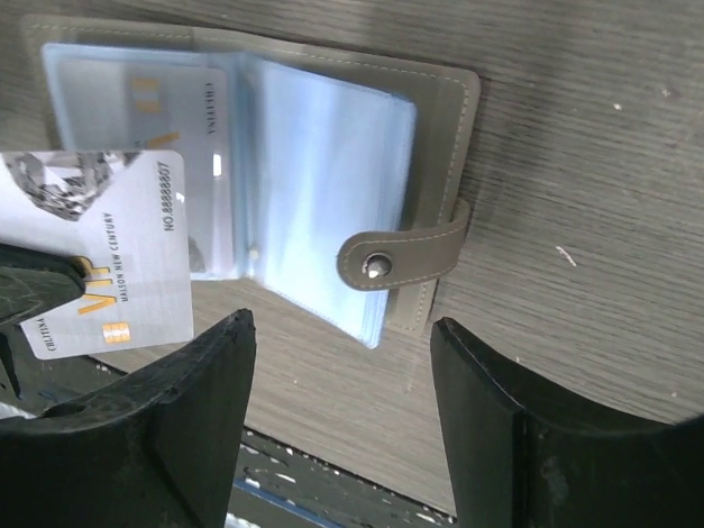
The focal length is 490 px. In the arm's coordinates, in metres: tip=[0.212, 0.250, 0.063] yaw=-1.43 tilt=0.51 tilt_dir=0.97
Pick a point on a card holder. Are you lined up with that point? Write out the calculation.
Card holder: pixel (417, 252)
Spot straight below the gripper: (396, 249)
Gap right in the image ≈ 0.016 m
Gap up in the image ≈ 0.017 m
Image right, in the arm's axes = (cos(yaw), sin(yaw)) = (cos(-1.43), sin(-1.43)) = (0.140, -0.990)
Image up, in the arm's axes = (-sin(yaw), cos(yaw)) = (0.990, 0.140)
Move = gap right × image right + gap up × image up = 0.016 × (0.140, -0.990) + 0.017 × (0.990, 0.140) = (0.019, -0.013) m
Target = tip + move = (0.212, 0.250) + (0.019, -0.013) = (0.231, 0.237) m
Distance to move = √(0.019² + (-0.013)²) = 0.023 m
Lined up (within 0.02 m)? 0.023 ≥ 0.02, so no
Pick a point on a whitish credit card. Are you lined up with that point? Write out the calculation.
Whitish credit card: pixel (82, 205)
Spot straight below the gripper: (396, 249)
Gap right in the image ≈ -0.068 m
Gap up in the image ≈ 0.039 m
Image right, in the arm's axes = (cos(yaw), sin(yaw)) = (cos(-1.43), sin(-1.43)) = (0.140, -0.990)
Image up, in the arm's axes = (-sin(yaw), cos(yaw)) = (0.990, 0.140)
Move = gap right × image right + gap up × image up = -0.068 × (0.140, -0.990) + 0.039 × (0.990, 0.140) = (0.029, 0.073) m
Target = tip + move = (0.212, 0.250) + (0.029, 0.073) = (0.241, 0.323) m
Distance to move = √(0.029² + 0.073²) = 0.079 m
Lined up (within 0.02 m)? 0.079 ≥ 0.02, so no
